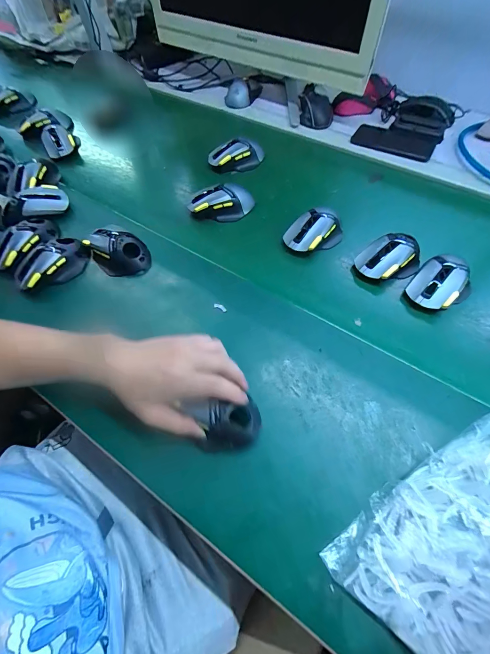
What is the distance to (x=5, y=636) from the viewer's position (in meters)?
0.255

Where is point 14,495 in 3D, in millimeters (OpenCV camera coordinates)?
(-274, 201, 359)

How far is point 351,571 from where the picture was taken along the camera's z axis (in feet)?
0.952

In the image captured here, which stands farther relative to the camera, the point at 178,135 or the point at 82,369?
the point at 178,135

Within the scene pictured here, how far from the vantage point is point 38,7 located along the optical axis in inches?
45.37

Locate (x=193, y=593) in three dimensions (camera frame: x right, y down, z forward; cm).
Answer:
(-6.7, 34.7, 39.2)

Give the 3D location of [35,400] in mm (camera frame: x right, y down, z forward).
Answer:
(-668, 234, 962)

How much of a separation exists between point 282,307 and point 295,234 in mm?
123

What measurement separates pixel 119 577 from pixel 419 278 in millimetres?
557

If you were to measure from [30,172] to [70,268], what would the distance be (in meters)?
0.287

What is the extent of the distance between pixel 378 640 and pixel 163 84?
115.0 centimetres

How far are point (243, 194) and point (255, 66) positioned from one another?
42.0 centimetres

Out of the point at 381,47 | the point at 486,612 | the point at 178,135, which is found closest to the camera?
the point at 486,612

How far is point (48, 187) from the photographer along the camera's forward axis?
1.833ft

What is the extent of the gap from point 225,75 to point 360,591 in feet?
3.497

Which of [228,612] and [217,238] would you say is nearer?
[228,612]

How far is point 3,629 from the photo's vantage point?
257 millimetres

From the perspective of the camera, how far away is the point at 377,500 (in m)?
0.313

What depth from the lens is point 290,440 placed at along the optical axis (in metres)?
0.363

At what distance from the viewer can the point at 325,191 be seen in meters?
0.582

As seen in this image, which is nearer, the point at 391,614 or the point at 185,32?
the point at 391,614

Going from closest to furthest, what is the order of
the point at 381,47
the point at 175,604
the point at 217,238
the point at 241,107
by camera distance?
the point at 175,604
the point at 217,238
the point at 381,47
the point at 241,107

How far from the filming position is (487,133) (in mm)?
634
